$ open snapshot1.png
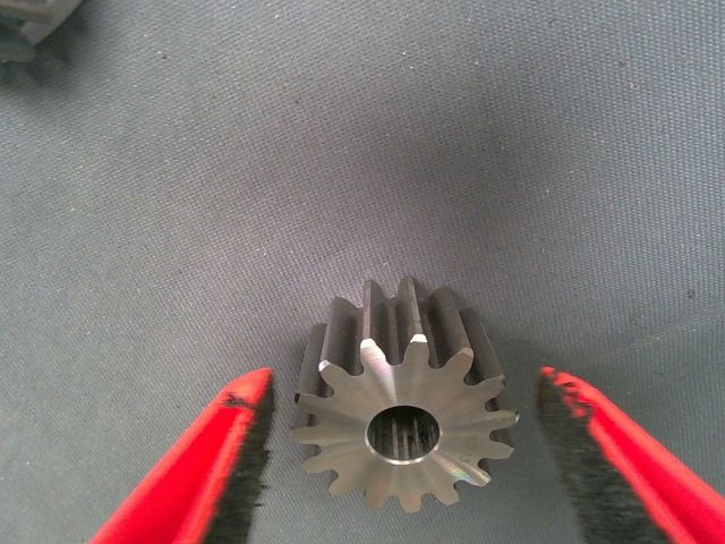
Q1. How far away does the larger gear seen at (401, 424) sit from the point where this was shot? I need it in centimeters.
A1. about 9.6 centimeters

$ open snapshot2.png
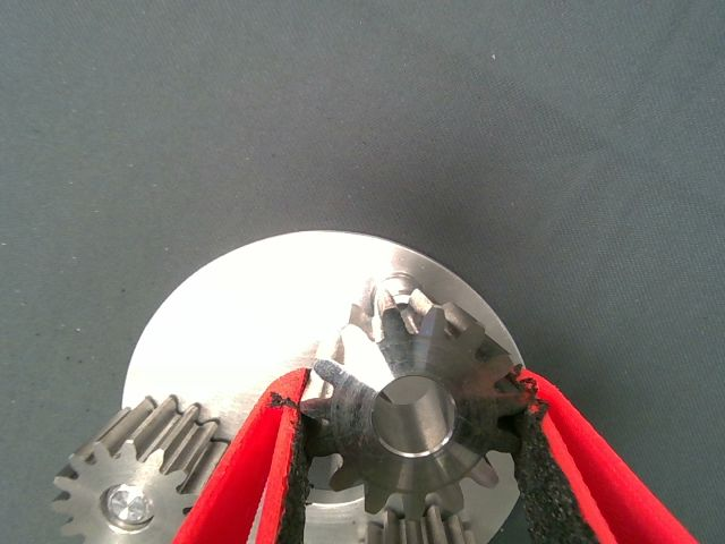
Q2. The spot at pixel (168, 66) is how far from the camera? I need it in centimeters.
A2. about 12.7 centimeters

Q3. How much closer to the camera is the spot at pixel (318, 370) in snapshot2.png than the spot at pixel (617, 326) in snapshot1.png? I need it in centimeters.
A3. 3.3 centimeters

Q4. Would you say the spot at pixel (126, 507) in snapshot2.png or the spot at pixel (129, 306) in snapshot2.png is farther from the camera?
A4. the spot at pixel (129, 306) in snapshot2.png

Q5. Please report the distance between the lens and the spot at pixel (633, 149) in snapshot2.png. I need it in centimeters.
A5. about 13.6 centimeters

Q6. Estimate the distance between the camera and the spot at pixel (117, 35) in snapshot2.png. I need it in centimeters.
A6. about 12.5 centimeters

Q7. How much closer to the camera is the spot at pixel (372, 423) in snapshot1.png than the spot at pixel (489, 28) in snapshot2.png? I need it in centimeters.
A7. 3.7 centimeters

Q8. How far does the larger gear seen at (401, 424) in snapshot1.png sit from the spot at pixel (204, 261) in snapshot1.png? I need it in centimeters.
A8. about 6.1 centimeters

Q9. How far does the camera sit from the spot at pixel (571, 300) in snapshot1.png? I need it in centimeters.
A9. about 11.2 centimeters

